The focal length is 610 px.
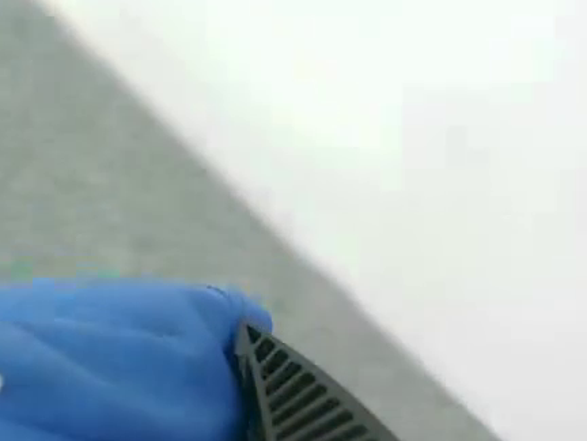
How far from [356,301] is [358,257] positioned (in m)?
0.043

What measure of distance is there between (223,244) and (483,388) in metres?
0.239

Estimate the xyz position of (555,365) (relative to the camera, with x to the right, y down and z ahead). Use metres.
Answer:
(0.187, 0.104, 0.447)

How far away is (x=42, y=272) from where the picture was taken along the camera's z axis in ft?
1.153

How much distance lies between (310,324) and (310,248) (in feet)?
0.194

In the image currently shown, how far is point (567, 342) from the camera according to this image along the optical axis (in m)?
0.430

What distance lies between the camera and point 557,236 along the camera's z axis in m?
0.383

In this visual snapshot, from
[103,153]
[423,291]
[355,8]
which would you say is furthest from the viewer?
[423,291]

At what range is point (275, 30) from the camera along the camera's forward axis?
0.369 m

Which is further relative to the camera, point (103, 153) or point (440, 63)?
point (103, 153)

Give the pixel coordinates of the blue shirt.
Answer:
[75, 384]

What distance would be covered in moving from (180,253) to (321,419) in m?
0.322

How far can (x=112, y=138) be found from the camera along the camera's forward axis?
1.349 feet

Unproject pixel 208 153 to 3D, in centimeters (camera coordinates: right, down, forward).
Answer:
(-6.3, -5.0, 45.3)

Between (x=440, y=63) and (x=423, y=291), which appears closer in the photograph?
(x=440, y=63)

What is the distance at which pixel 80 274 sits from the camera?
14.31 inches

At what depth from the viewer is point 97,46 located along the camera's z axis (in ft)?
1.406

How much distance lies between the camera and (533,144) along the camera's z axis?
13.98 inches
